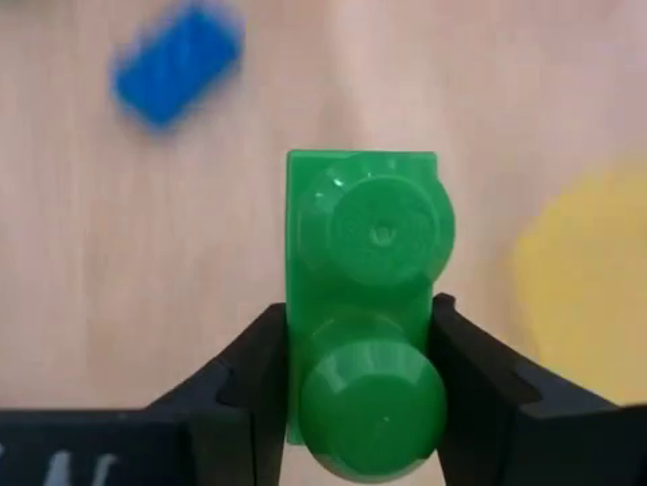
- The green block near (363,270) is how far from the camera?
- Around 7.8 cm.
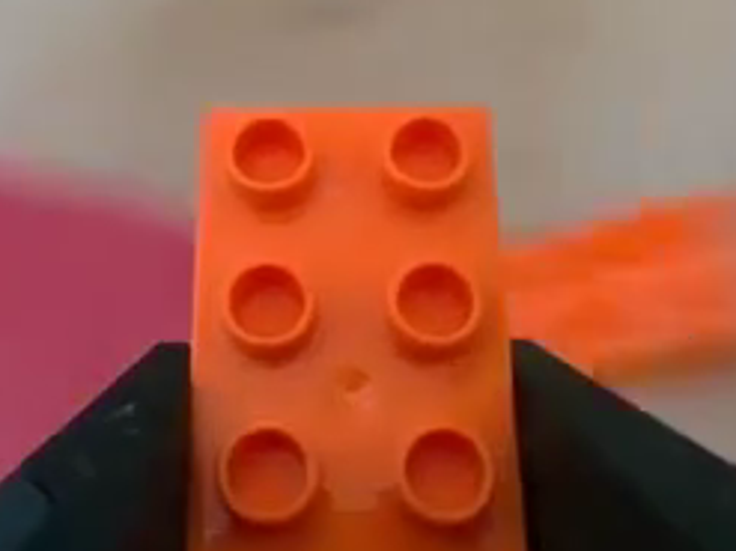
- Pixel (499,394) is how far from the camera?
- Around 9.5 cm.
